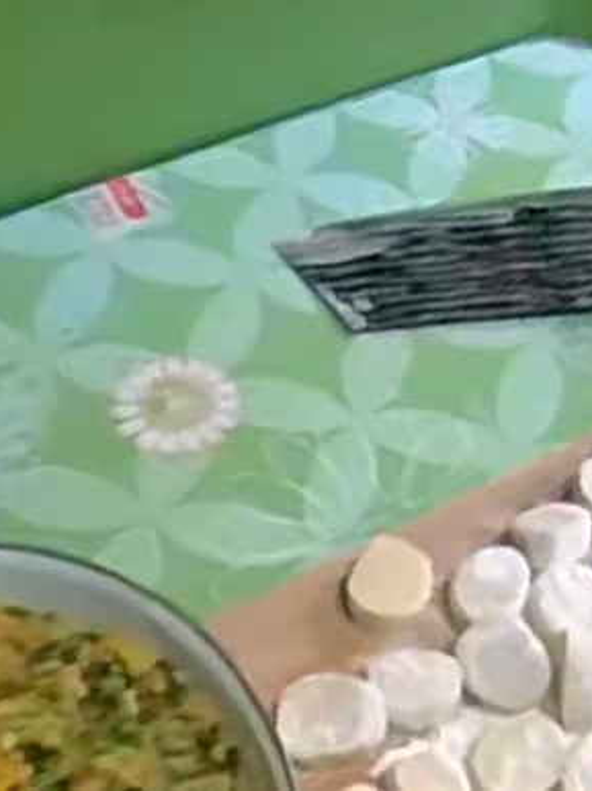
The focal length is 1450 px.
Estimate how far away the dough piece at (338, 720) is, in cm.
48.7
